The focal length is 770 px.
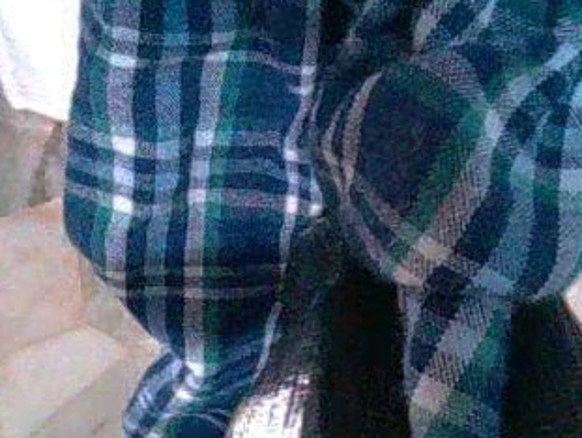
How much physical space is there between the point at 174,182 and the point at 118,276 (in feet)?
0.054

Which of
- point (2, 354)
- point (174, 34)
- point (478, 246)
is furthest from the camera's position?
point (2, 354)

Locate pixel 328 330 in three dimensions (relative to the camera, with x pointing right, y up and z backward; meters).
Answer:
(0.003, -0.010, -0.065)

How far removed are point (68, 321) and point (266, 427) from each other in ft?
2.846

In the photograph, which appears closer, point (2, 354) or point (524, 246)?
point (524, 246)

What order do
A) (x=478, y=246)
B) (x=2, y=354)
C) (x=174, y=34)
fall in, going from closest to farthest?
1. (x=478, y=246)
2. (x=174, y=34)
3. (x=2, y=354)

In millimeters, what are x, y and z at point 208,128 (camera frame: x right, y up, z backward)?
(-11, 12, -104)

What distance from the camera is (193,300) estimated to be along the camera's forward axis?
0.355 feet

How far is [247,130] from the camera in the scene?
10.3 centimetres

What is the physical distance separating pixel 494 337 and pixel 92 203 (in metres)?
0.068

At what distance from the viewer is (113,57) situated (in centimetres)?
10.4

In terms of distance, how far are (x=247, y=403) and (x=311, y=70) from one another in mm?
48

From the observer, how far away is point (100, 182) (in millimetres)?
110

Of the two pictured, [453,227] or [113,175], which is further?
[113,175]

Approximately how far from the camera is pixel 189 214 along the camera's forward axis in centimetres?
10.6

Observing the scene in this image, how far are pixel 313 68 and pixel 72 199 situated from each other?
42 millimetres

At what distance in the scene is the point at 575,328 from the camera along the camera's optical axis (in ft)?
0.214

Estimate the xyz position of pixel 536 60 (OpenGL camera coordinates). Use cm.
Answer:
(2.2, 1.4, -6.6)

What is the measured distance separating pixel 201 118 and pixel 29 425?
80.8 cm

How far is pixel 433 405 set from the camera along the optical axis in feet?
0.200

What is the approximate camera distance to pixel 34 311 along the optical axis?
0.904m

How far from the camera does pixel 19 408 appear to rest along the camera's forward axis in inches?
33.23

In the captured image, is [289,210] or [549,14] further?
[289,210]
